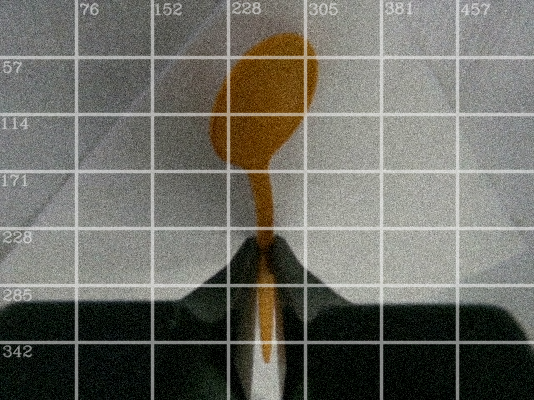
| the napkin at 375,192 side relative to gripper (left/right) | right |
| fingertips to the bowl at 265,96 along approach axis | 0.5 inches |
